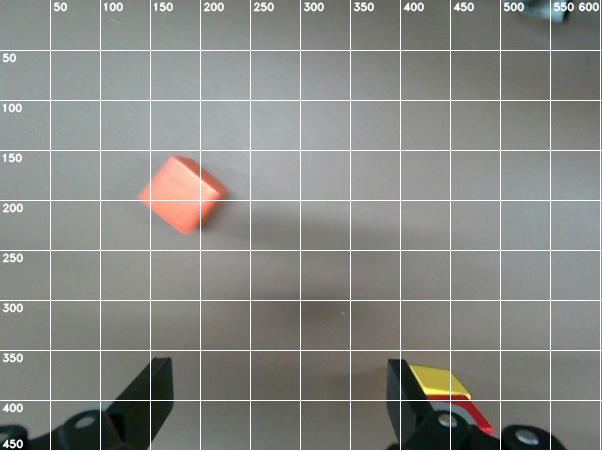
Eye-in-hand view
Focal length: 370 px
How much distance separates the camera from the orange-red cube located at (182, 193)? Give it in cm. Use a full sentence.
The range from the camera to the orange-red cube located at (182, 193) is 31.6 cm.
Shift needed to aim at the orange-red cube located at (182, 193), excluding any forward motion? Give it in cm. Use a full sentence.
Aiming the tool tip at the orange-red cube located at (182, 193) without moving forward requires 9.5 cm left and 7.9 cm up.
